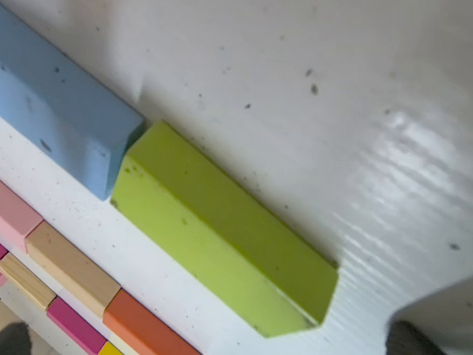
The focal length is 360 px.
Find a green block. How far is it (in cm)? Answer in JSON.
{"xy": [189, 206], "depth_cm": 8.7}
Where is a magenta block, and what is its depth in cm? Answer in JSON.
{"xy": [63, 314], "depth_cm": 31.9}
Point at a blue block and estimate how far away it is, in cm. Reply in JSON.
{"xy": [48, 99], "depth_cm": 9.4}
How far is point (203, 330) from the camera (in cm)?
16.9
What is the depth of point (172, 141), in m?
0.093
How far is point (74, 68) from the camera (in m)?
0.099
